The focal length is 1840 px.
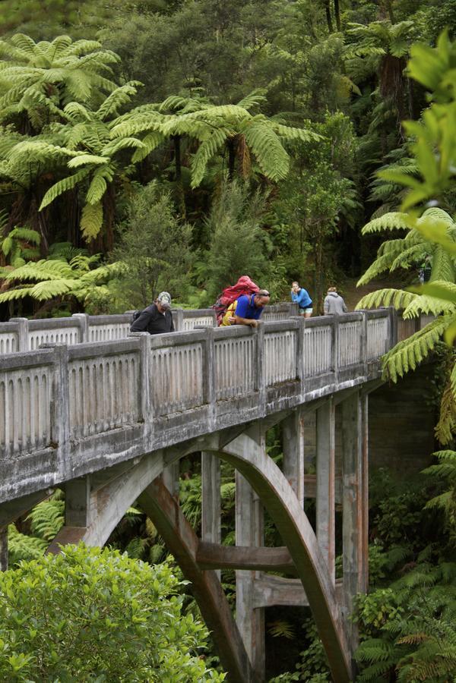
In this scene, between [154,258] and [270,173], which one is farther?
[270,173]

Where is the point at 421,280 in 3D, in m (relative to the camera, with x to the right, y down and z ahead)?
(3.78, -1.20, 35.90)

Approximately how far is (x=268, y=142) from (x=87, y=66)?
27.4 ft

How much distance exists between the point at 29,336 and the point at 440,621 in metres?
9.72

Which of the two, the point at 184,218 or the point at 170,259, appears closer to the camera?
the point at 170,259

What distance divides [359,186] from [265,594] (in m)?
26.4

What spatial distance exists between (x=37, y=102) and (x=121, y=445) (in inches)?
1472

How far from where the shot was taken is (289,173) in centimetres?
4639

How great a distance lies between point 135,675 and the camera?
8998 millimetres

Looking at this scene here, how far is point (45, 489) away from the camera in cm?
1137

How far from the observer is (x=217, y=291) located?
3845 cm

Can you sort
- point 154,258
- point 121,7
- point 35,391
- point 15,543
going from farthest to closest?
point 121,7 > point 154,258 > point 15,543 > point 35,391

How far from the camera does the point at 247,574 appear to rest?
102ft

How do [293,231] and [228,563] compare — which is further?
[293,231]

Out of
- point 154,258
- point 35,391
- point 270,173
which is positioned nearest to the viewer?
point 35,391

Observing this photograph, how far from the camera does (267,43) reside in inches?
2264

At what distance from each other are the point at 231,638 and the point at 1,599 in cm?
2148

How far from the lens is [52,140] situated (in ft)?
154

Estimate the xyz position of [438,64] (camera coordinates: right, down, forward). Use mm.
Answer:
(227, -298, 1975)

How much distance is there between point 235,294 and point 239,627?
1010 centimetres

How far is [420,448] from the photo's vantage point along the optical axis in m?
36.1

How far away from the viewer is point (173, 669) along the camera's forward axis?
29.9ft

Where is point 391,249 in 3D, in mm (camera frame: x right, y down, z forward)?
(2862, -1613, 32091)
